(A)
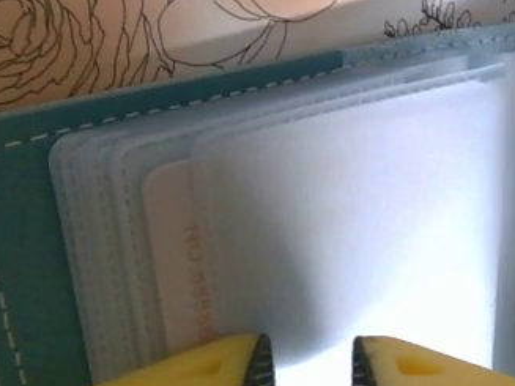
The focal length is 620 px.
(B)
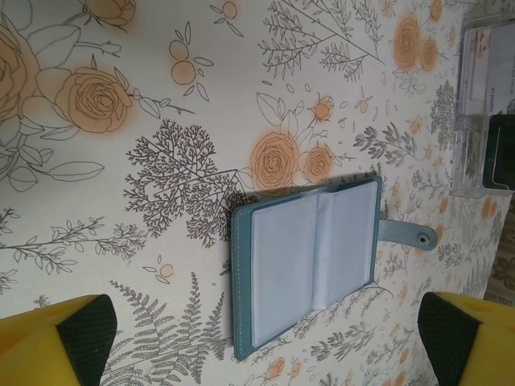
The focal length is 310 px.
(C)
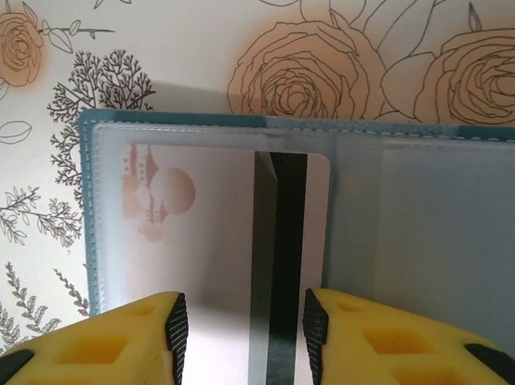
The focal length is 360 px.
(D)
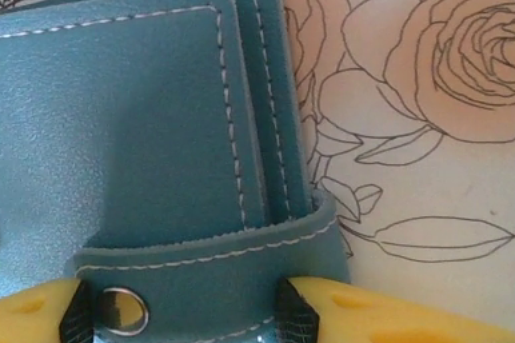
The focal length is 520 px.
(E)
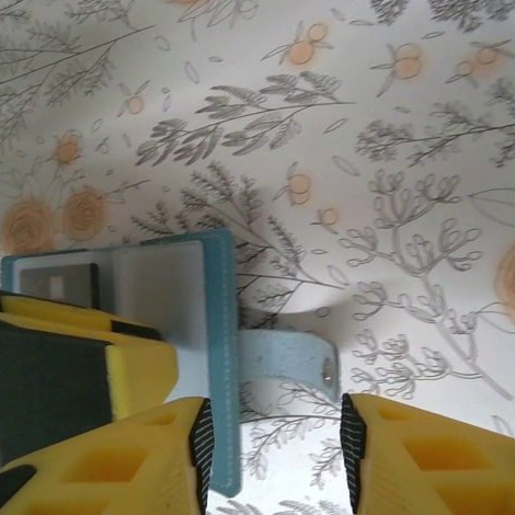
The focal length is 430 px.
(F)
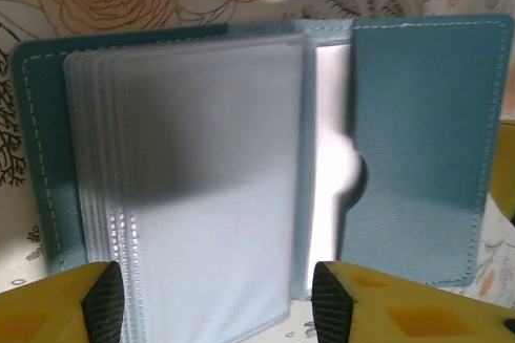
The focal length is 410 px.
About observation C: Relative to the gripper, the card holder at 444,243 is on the right.
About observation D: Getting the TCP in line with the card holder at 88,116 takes 0.017 metres to the left and 0.032 metres up.
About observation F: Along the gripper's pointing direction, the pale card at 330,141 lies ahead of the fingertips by 0.049 metres.
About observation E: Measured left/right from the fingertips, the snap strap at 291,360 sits 0.007 metres to the right.
